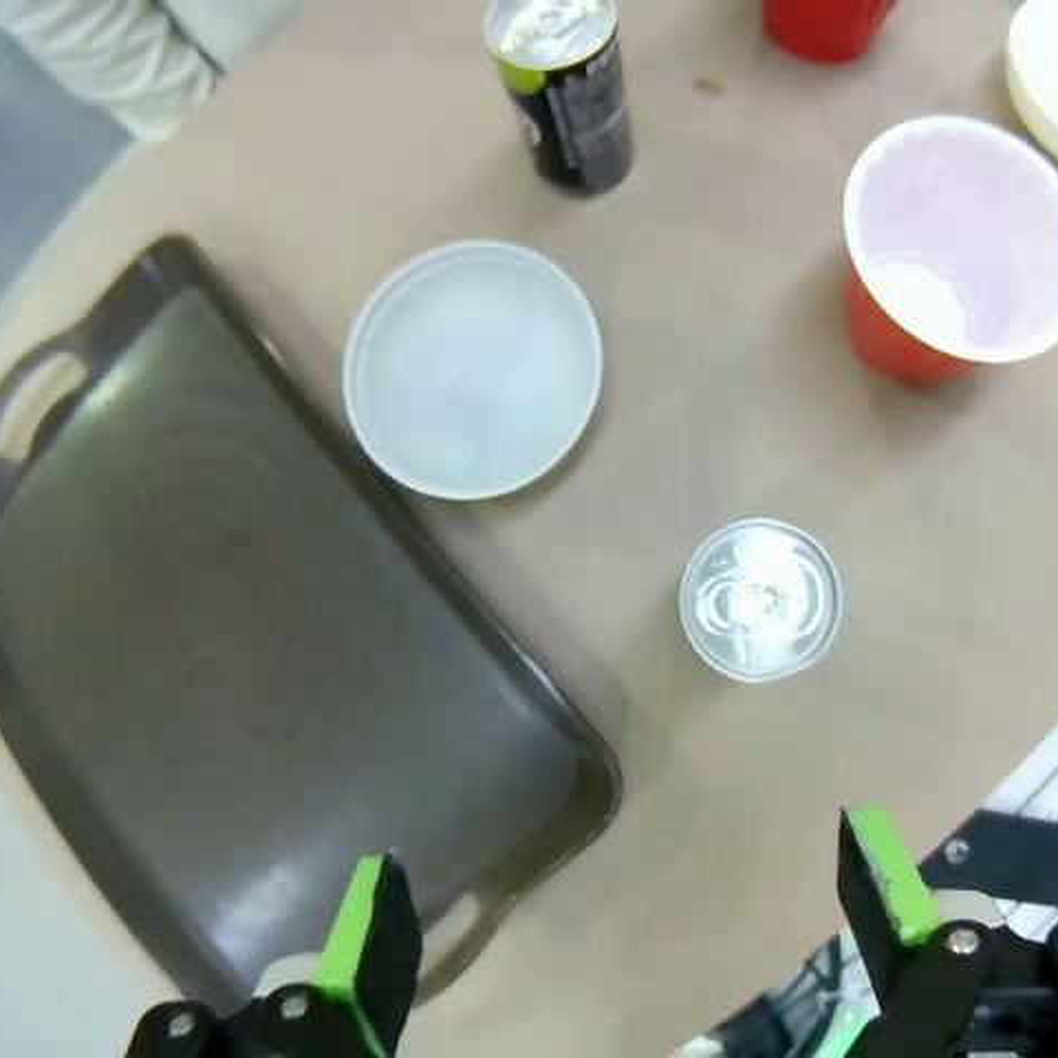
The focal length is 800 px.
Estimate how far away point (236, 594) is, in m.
0.360
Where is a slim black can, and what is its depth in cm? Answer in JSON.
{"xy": [567, 84], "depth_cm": 28.6}
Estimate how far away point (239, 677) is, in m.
0.359
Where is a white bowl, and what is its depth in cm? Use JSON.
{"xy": [472, 366], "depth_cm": 35.1}
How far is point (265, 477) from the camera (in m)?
0.361
